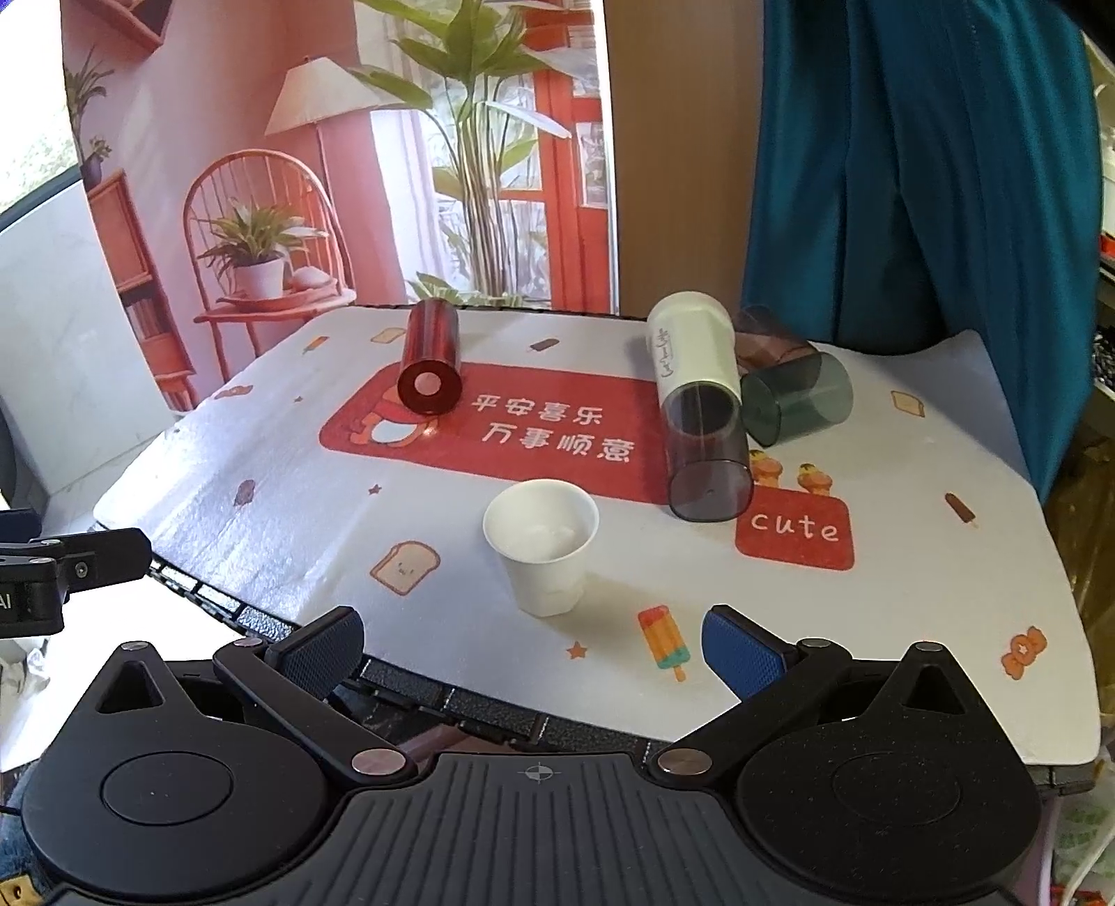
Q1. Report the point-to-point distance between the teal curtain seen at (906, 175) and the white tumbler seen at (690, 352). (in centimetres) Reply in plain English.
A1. Straight-line distance, the teal curtain to the white tumbler: 29.9 centimeters.

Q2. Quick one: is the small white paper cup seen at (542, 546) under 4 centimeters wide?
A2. No.

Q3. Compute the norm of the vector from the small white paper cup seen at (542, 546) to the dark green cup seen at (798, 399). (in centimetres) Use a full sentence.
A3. The 3D distance between the small white paper cup seen at (542, 546) and the dark green cup seen at (798, 399) comes to 25.3 centimeters.

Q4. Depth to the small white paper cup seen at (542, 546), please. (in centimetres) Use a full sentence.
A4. From where the picture was taken, the small white paper cup seen at (542, 546) is about 32.1 centimeters away.

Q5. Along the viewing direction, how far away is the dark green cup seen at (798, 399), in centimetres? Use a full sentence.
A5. The camera depth at the dark green cup seen at (798, 399) is 39.2 centimeters.

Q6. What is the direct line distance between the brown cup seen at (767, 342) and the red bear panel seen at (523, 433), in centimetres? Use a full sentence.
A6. The red bear panel lies at a distance from the brown cup seen at (767, 342) of about 25.3 centimeters.

